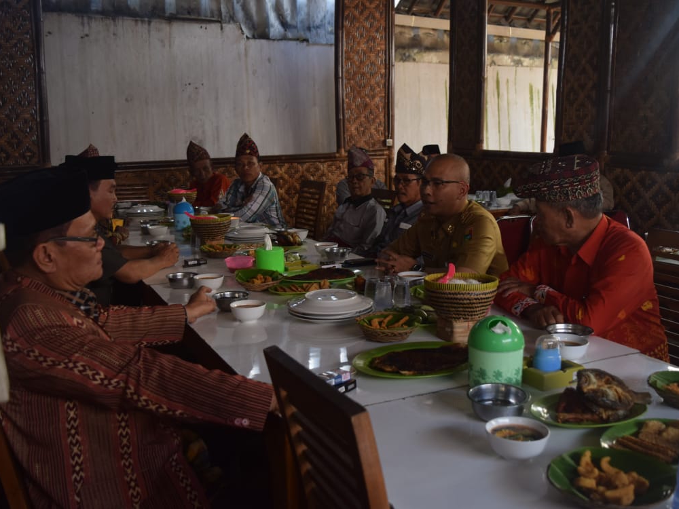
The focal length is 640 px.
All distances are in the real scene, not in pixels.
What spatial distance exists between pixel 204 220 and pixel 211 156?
4.69m

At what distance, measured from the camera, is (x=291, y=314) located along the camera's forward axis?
222 cm

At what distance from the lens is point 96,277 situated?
1.84 m

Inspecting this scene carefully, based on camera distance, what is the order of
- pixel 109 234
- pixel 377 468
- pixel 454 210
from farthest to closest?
1. pixel 109 234
2. pixel 454 210
3. pixel 377 468

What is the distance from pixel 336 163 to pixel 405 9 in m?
3.36

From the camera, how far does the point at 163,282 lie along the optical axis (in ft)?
9.44

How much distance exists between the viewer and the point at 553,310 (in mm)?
2038

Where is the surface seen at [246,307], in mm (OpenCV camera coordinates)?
(-323, 183, 2216)

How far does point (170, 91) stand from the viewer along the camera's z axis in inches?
308

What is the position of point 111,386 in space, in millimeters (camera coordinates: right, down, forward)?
(-530, 306, 1474)

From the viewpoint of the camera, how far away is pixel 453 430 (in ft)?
4.43

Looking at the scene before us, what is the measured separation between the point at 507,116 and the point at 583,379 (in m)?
11.2

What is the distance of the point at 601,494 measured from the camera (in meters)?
1.05

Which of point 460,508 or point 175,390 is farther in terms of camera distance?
point 175,390

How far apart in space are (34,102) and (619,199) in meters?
5.99

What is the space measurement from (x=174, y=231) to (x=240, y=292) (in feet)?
7.18

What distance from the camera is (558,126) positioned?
6924 millimetres

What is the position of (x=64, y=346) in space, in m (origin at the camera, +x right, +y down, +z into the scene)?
(-0.63, 0.21, 1.46)

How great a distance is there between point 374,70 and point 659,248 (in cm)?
614

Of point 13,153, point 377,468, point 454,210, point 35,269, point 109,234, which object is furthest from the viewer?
point 13,153

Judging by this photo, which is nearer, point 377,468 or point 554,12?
point 377,468

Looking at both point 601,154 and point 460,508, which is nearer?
point 460,508

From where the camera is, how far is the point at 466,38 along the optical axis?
822 centimetres
